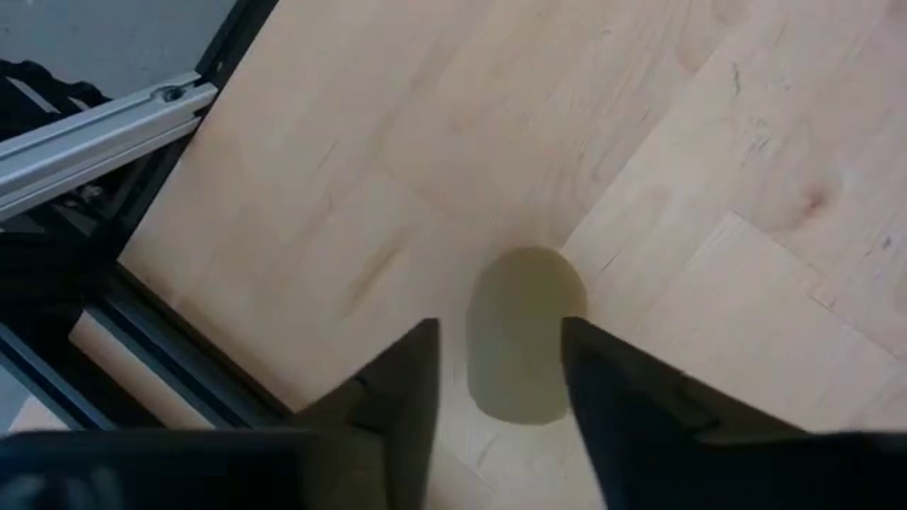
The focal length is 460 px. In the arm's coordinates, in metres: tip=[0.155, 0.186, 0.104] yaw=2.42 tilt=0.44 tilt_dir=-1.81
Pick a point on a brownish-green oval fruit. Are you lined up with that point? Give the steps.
Brownish-green oval fruit: pixel (525, 336)
Spot straight below the gripper: (521, 308)
Error right in the picture ≈ 0.001 m
Error up in the picture ≈ -0.011 m
Picture right, in the arm's axes = (cos(yaw), sin(yaw)) = (cos(2.42), sin(2.42)) = (-0.751, 0.661)
Picture up, in the arm's axes = (-sin(yaw), cos(yaw)) = (-0.661, -0.751)
Move = error right * picture right + error up * picture up = 0.001 * (-0.751, 0.661) + (-0.011) * (-0.661, -0.751) = (0.007, 0.009) m
New position = tip + move = (0.155, 0.186) + (0.007, 0.009) = (0.162, 0.195) m
Length of the move = sqrt(0.007^2 + 0.009^2) = 0.011 m
Lined up (within 0.02 m)? 0.011 < 0.02, so yes
